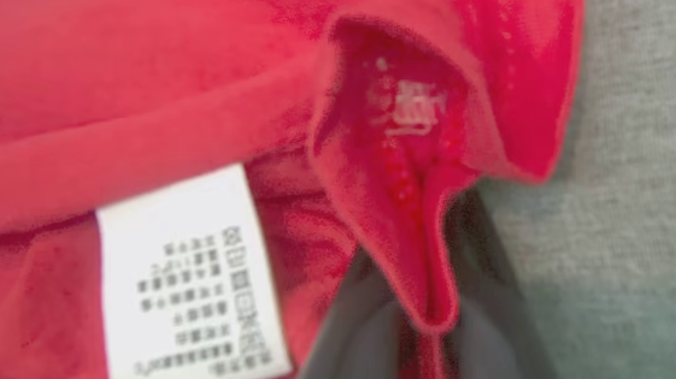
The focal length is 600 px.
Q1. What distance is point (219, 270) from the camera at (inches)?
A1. 3.7 inches

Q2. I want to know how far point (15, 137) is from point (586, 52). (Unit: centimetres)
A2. 10.6 centimetres

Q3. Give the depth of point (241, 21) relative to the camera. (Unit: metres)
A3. 0.105 metres

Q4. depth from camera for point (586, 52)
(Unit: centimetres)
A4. 8.6 centimetres

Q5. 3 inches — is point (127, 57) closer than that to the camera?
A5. No

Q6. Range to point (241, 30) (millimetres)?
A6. 104 millimetres

